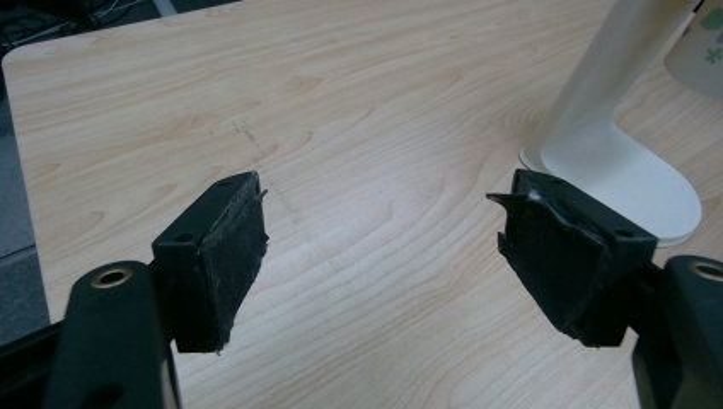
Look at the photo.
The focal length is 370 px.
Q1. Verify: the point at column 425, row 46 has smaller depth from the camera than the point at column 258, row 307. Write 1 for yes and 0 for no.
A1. 0

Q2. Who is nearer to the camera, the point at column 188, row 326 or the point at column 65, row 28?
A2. The point at column 188, row 326.

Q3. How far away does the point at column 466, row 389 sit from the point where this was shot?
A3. 21 centimetres.

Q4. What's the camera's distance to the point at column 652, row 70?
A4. 42 centimetres.

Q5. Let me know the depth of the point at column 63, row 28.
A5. 142 centimetres.

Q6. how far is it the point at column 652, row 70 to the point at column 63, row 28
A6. 187 centimetres.

